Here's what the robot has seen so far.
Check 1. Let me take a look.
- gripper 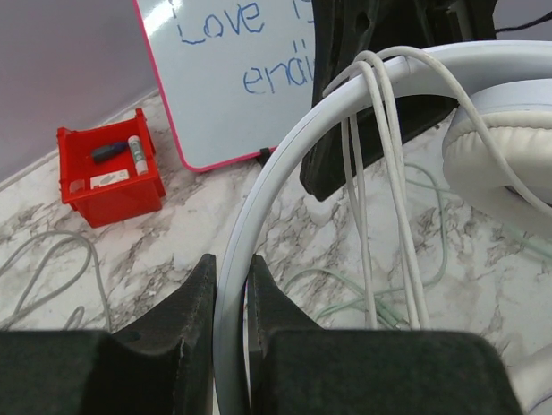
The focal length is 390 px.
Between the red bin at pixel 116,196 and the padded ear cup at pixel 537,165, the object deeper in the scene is the red bin.
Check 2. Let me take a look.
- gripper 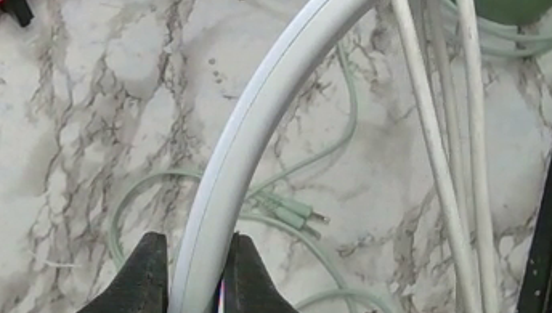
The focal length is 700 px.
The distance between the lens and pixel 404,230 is 51.1cm.
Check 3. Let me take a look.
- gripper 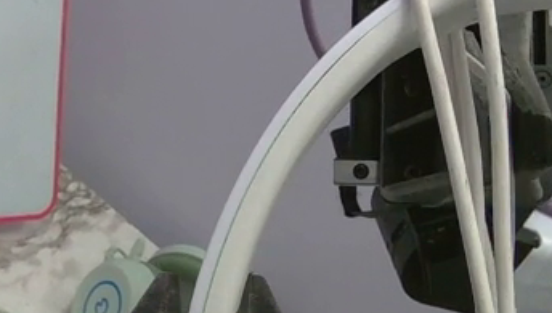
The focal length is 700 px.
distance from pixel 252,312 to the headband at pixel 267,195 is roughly 2.1cm
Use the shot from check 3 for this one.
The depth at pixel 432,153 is 24.1cm.
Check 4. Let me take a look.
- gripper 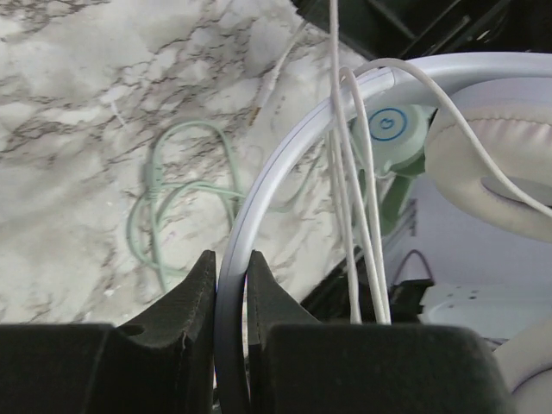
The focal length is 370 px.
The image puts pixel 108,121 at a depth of 25.9cm.
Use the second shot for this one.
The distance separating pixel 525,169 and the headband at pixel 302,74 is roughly 46.1cm.
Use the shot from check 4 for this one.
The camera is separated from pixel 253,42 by 36.2cm.
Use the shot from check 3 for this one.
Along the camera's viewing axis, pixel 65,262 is 70.5cm out.
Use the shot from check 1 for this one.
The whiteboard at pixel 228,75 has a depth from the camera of 54.5cm.
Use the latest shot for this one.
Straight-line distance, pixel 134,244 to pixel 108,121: 9.7cm.
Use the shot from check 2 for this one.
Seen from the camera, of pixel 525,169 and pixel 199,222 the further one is pixel 525,169.
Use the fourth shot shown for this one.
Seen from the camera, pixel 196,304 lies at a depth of 8.8cm.
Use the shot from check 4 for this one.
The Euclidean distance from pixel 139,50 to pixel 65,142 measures 8.8cm.
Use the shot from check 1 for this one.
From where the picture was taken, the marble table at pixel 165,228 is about 52.6cm away.
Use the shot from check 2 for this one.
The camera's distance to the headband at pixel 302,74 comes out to 12.3cm.
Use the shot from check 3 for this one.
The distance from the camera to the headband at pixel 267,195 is 12.2cm.
